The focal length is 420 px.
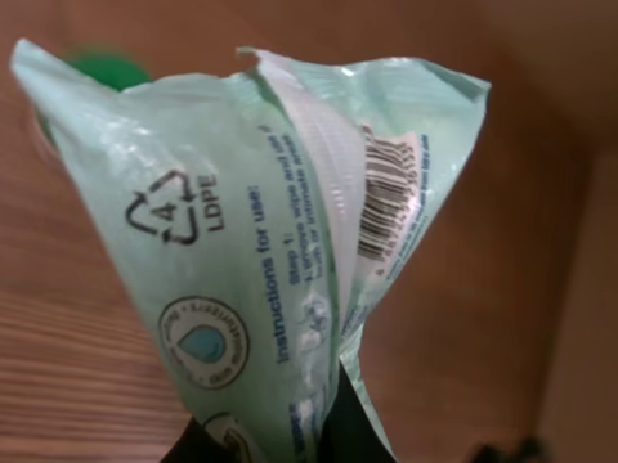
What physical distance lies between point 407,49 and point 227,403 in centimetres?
51.5

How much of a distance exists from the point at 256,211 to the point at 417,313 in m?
0.512

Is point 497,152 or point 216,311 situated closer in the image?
point 216,311

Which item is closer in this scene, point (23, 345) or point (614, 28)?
point (23, 345)

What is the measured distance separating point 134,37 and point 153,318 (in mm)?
309

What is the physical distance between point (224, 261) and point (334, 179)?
27 mm

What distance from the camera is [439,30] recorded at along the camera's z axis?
541mm

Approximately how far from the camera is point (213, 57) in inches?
13.92

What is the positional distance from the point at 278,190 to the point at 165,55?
305 mm

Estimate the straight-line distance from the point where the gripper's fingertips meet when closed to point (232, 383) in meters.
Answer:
0.022

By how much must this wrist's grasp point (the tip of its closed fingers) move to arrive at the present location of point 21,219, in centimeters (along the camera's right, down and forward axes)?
(-19.1, -4.2, 17.8)

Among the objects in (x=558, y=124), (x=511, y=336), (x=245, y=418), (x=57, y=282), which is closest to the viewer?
(x=245, y=418)

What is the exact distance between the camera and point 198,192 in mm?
74

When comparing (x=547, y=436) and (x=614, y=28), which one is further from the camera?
(x=547, y=436)

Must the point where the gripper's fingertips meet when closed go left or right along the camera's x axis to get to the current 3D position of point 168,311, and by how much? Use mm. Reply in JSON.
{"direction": "left", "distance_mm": 18}

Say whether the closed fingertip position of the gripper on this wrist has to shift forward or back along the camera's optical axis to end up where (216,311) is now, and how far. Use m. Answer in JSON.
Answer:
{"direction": "back", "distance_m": 0.021}

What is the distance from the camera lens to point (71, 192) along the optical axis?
0.958ft

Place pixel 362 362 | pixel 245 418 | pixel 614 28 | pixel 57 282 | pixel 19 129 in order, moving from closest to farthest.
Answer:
pixel 245 418 < pixel 19 129 < pixel 57 282 < pixel 362 362 < pixel 614 28

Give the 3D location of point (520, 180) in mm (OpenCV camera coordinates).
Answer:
(342, -82, 697)

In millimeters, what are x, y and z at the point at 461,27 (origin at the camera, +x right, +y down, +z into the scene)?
(203, -273, 569)

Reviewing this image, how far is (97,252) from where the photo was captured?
11.99 inches

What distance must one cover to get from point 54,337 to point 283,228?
11.42 inches

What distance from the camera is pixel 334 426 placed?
0.209 ft

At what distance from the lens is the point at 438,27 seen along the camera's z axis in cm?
53.9

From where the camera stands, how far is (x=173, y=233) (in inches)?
2.90

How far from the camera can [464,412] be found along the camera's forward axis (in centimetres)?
64.1

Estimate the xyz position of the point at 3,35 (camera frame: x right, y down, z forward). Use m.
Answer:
(-0.202, -0.130, 0.261)
